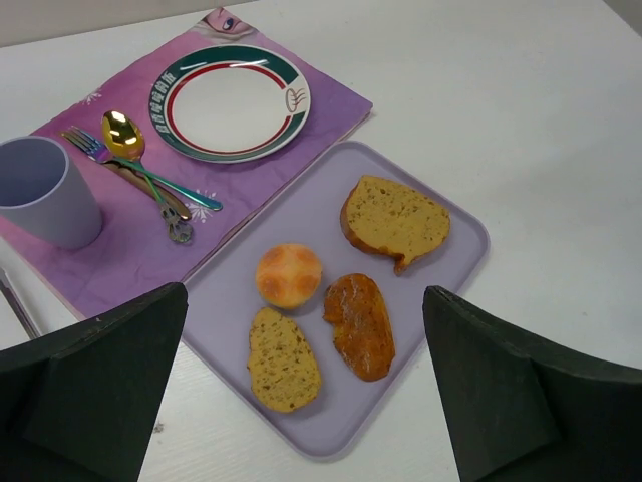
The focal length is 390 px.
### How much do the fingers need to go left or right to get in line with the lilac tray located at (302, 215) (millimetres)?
It comes to 12 mm left.

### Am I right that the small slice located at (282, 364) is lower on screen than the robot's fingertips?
Yes.

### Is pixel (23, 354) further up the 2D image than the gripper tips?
No.

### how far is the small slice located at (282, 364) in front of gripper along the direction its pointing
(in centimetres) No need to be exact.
That'd be 6 cm.

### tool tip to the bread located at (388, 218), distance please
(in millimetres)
Looks like 293 mm.

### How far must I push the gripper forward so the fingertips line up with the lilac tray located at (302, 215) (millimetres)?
Roughly 228 mm ahead of the tips.

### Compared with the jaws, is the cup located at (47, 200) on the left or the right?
That's left.

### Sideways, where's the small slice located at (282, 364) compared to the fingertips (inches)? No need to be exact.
Around 1 in left.

